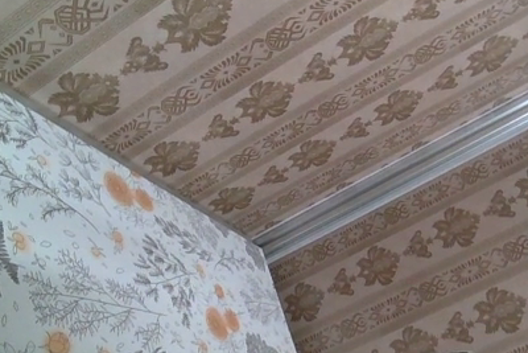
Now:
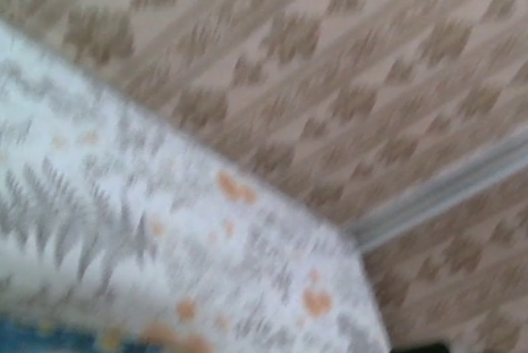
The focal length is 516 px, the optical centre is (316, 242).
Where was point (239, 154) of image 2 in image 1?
[133, 153]
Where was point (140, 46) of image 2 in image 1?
[2, 15]
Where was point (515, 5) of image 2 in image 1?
[441, 6]
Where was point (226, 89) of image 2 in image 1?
[117, 76]
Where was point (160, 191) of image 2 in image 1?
[27, 195]
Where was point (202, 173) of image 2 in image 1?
[85, 174]
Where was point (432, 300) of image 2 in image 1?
[346, 314]
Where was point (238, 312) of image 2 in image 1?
[127, 342]
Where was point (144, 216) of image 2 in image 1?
[3, 226]
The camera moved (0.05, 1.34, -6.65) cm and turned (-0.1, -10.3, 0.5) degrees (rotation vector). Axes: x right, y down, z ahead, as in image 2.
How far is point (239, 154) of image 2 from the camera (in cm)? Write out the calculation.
In image 1: (133, 153)
Lens distortion: small
Without the rotation = (133, 153) rotated by (0.1, 10.3, -0.5) degrees = (231, 157)
Disparity in x = 231 - 239 = -8 px, too small to triangulate
Estimated depth ≈ 70.0 cm
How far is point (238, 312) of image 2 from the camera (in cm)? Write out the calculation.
In image 1: (127, 342)
Lens distortion: small
Without the rotation = (127, 342) rotated by (0.1, 10.3, -0.5) degrees = (228, 338)
Disparity in y = 338 - 312 = 26 px
Pixels from centre = 338 - 242 = 96 px
Depth = (focal length * move down - pixels from centre * move ahead) / disparity = (516 * 1.34 - 96 * (-6.65)) / 26 = (691.44 - (-638.4)) / 26 = 1329.84 / 26 = 51.1 cm
